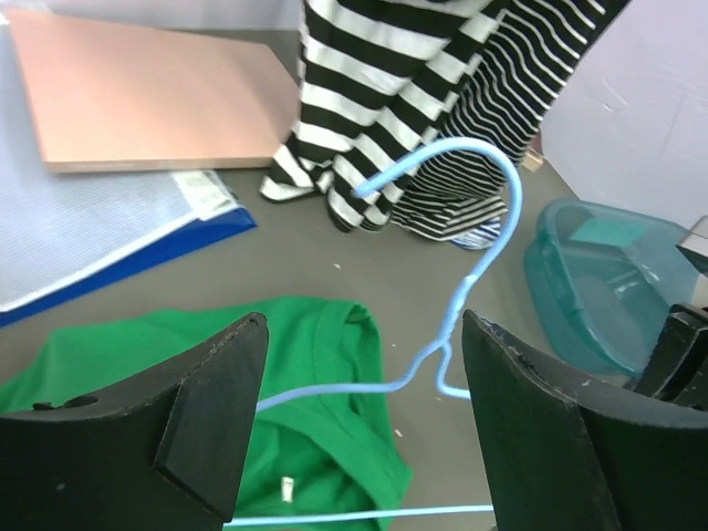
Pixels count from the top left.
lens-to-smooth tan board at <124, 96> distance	0.44 meters
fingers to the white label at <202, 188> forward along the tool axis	0.27 meters
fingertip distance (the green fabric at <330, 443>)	0.23 meters
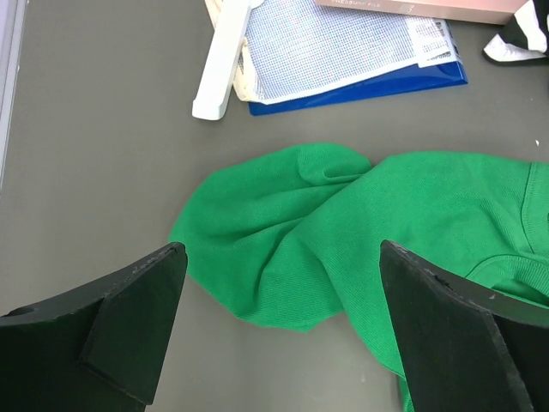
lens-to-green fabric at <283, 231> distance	0.31 meters
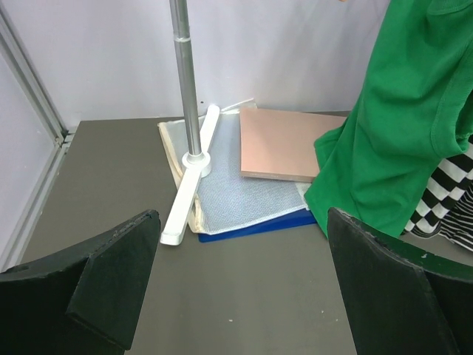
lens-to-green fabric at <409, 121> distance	0.33 meters
